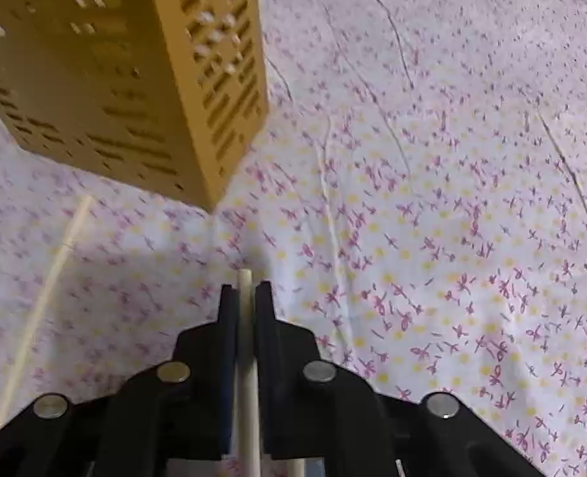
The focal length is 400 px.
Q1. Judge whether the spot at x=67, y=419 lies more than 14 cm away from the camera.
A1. no

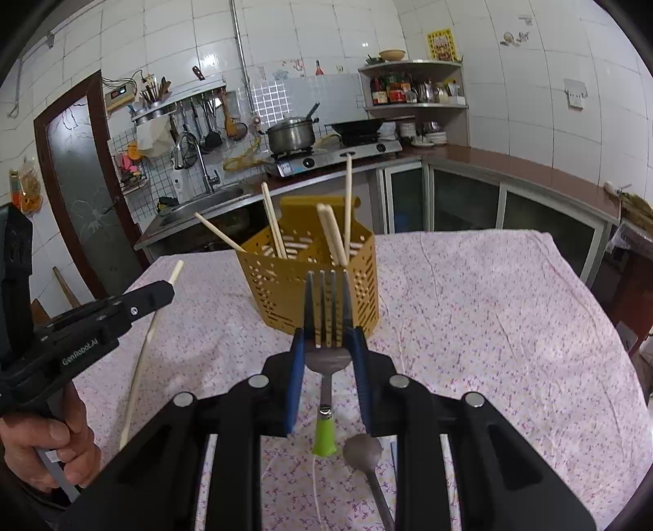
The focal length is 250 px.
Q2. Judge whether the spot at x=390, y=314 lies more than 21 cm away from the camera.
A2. yes

